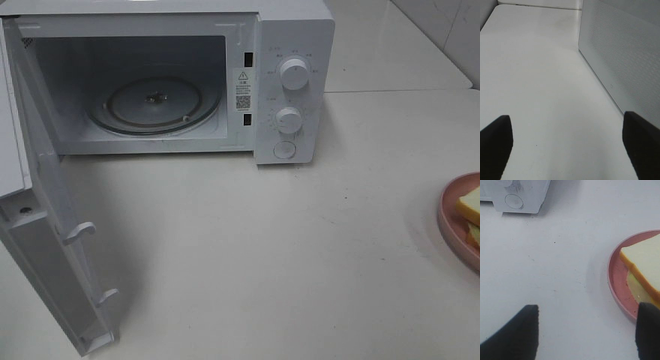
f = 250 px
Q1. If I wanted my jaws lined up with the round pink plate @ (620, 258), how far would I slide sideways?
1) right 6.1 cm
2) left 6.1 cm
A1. 1) right 6.1 cm

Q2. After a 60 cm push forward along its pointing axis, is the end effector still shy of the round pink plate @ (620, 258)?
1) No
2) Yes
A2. 1) No

